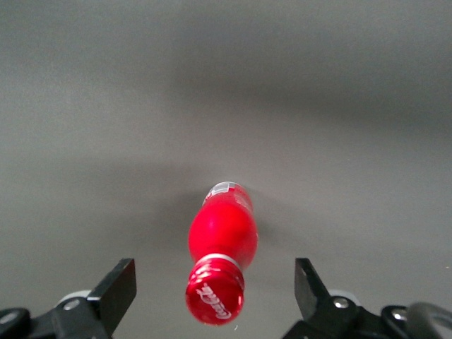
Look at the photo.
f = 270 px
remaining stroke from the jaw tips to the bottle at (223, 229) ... 2.0 centimetres
